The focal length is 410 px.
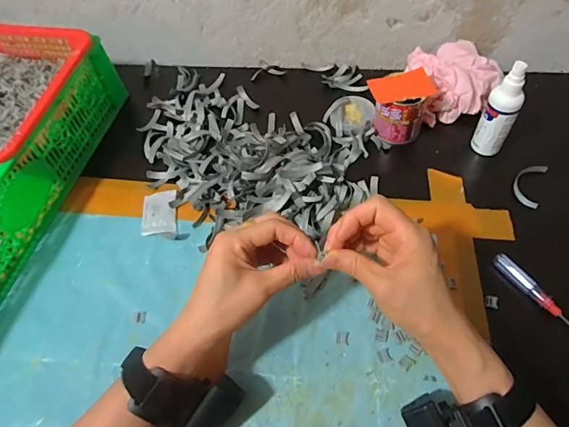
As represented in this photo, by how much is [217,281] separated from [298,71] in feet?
1.451

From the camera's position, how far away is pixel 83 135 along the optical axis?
58.0 centimetres

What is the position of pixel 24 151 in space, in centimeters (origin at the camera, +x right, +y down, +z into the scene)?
(-28.9, -6.9, 47.7)

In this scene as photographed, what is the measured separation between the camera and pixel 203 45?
25.63 inches

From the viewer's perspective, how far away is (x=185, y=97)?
2.059 ft

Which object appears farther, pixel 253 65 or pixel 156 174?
pixel 253 65

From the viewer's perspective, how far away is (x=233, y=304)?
0.322 m

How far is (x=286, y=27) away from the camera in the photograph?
614mm

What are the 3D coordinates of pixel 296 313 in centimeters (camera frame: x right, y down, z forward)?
(1.3, 10.5, 42.6)

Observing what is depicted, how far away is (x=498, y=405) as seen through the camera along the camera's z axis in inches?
11.23

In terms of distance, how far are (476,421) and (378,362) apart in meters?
0.113

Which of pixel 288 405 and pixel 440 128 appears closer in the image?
pixel 288 405

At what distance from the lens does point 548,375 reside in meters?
0.378

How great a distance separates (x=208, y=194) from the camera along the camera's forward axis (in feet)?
1.683

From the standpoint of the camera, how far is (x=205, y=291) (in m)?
0.326

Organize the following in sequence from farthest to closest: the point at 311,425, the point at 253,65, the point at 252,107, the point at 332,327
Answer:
the point at 253,65 > the point at 252,107 > the point at 332,327 > the point at 311,425

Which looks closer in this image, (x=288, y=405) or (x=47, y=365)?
(x=288, y=405)

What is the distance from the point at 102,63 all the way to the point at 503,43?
0.587 meters

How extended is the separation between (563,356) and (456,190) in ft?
0.705

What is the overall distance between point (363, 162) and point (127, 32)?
0.429 m

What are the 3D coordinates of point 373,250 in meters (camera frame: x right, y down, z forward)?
(0.081, 0.034, 0.362)

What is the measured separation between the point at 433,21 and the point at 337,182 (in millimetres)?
294

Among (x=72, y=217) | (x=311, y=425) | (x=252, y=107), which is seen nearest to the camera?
(x=311, y=425)
